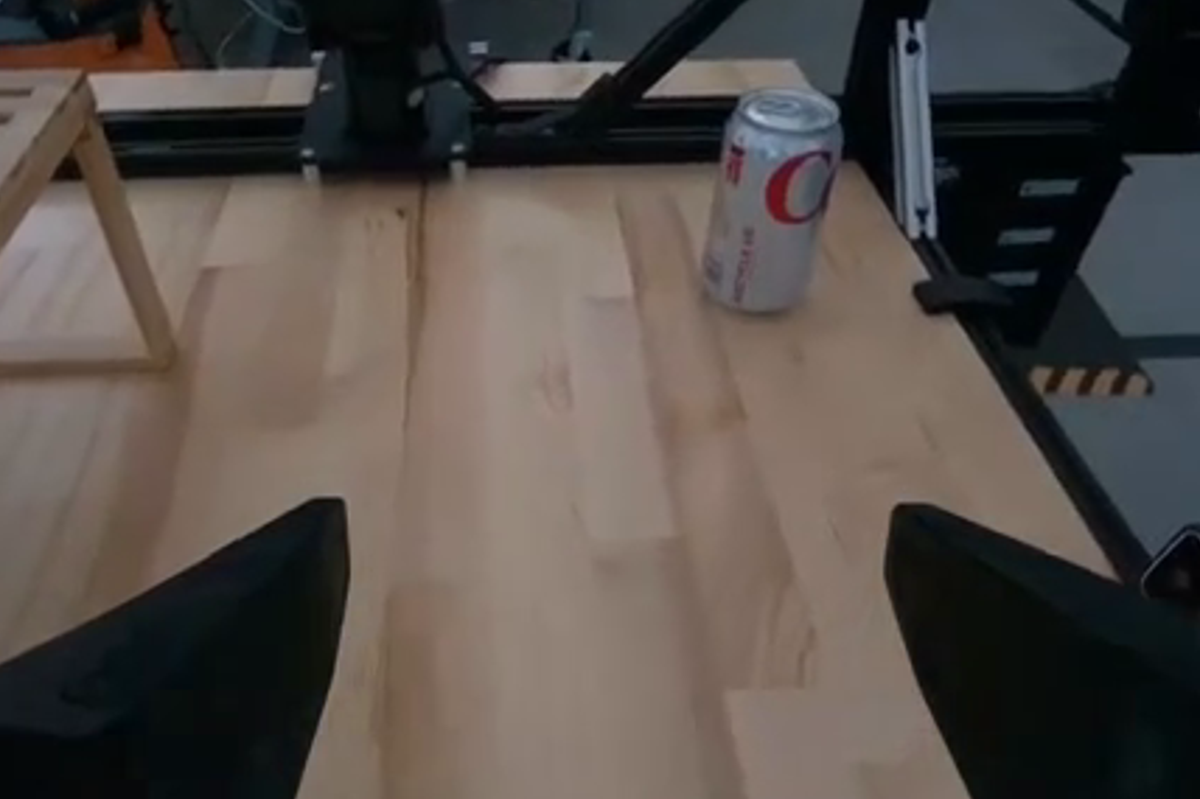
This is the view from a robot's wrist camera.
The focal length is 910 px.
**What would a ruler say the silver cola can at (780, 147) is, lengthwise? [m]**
The true length of the silver cola can at (780, 147), not its pixel size, is 0.127 m.

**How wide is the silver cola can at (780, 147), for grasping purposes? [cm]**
The physical width of the silver cola can at (780, 147) comes out to 6.1 cm.

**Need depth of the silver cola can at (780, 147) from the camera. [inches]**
The distance between the lens and the silver cola can at (780, 147) is 19.0 in.

